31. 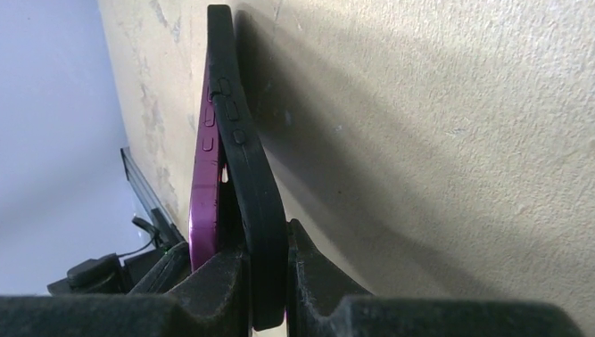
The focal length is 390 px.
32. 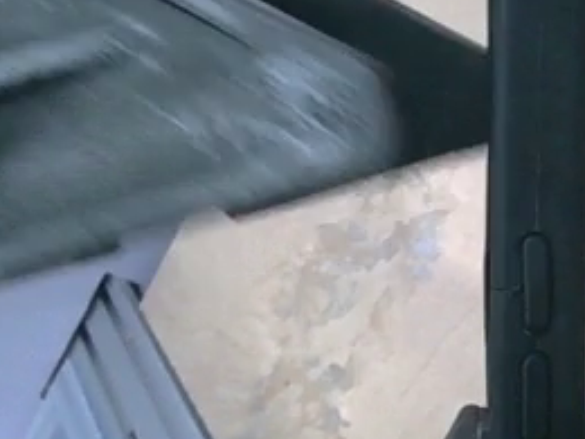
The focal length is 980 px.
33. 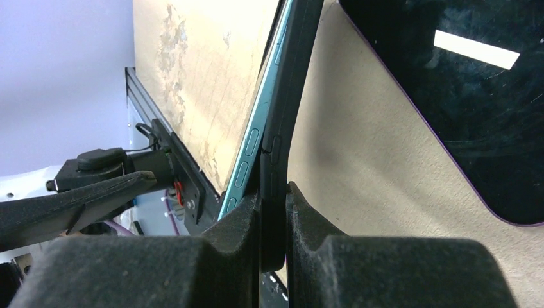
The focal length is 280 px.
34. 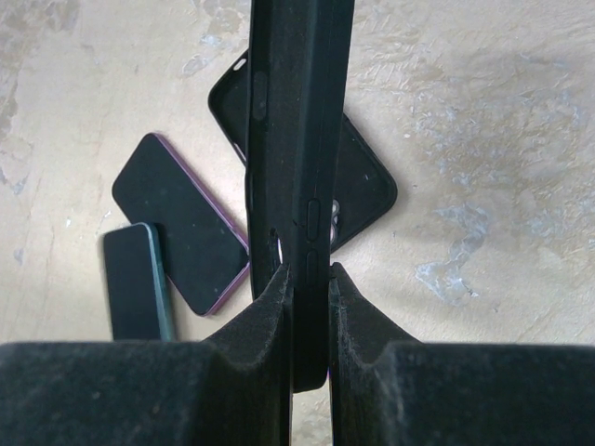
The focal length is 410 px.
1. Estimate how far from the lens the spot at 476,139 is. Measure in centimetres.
22.7 cm.
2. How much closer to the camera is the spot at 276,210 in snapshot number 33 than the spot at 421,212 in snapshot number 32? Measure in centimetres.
31.5 cm.
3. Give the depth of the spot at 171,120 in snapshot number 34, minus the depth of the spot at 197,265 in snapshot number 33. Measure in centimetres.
29.5 cm.
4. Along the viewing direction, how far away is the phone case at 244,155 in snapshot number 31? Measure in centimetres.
11.7 cm.
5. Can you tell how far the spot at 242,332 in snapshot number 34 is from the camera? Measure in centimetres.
8.4 cm.
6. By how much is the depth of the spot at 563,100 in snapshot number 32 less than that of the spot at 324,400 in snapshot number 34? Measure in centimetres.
15.4 cm.
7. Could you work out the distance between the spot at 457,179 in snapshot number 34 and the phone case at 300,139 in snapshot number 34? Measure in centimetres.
15.4 cm.
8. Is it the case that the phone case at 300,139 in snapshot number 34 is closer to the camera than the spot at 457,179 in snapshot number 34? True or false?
True.
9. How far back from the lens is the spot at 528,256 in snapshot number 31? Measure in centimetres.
10.6 cm.
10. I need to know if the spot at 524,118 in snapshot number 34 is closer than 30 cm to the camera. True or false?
True.
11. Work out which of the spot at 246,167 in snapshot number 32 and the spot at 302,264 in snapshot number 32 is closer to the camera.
The spot at 246,167 in snapshot number 32.
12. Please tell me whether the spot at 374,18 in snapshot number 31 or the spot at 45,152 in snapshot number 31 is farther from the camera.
The spot at 45,152 in snapshot number 31.
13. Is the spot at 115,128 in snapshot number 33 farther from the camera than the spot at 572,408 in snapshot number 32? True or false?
True.
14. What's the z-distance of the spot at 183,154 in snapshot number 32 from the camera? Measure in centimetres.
13.0 cm.
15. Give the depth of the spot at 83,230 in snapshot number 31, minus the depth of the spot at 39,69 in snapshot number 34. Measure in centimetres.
28.2 cm.
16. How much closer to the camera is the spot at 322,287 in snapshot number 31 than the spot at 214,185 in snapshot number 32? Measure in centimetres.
4.6 cm.
